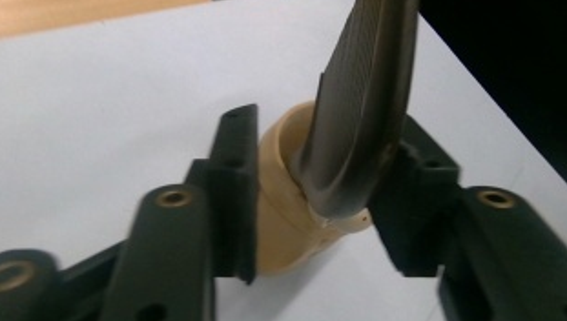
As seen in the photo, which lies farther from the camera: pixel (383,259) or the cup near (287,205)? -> pixel (383,259)
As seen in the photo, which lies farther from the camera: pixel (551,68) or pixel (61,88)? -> pixel (551,68)
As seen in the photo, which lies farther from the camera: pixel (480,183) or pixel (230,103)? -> pixel (480,183)
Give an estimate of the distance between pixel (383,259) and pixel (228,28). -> 22.0 centimetres
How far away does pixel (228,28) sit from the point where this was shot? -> 32.8 centimetres
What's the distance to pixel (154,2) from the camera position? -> 33.1 centimetres
